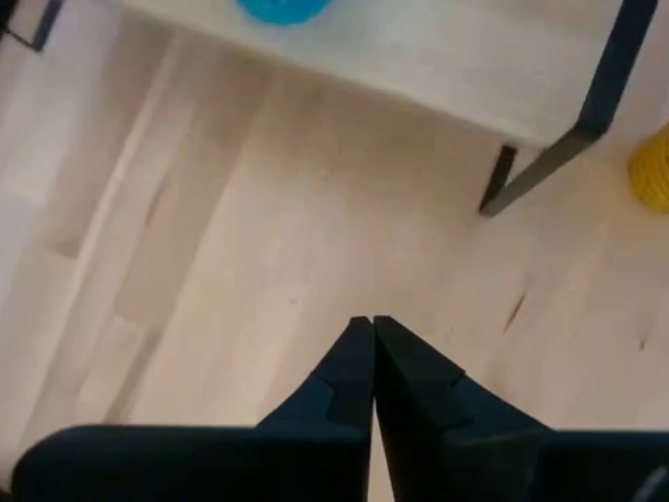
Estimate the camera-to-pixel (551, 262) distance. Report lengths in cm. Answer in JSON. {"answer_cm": 32.8}
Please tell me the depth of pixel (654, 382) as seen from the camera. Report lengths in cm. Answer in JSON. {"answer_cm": 31.5}
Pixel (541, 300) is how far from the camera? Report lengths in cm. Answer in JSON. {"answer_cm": 32.7}
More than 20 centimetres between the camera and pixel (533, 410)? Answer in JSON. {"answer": true}
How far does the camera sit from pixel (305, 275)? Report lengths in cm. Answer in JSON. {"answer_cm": 34.4}
